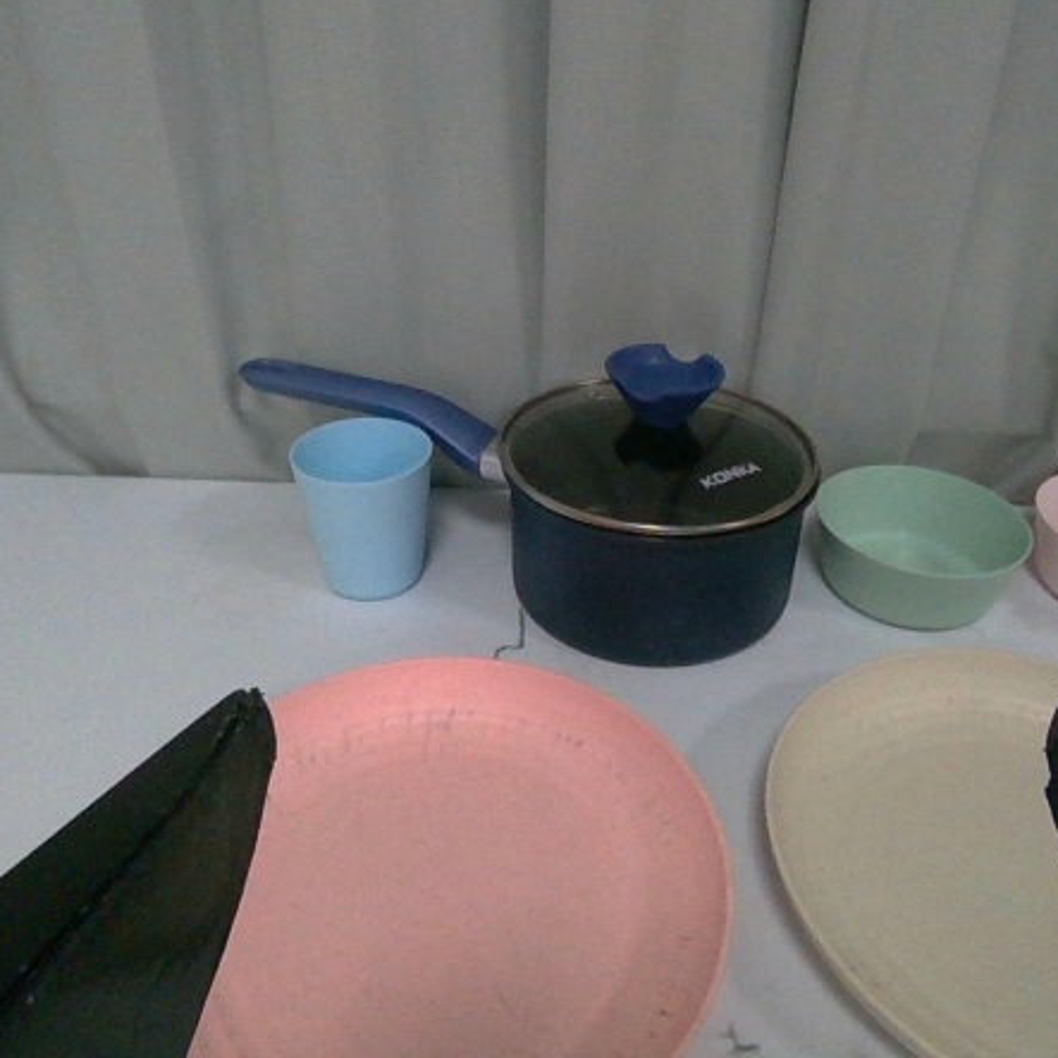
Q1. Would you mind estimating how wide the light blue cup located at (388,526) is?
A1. approx. 64 mm

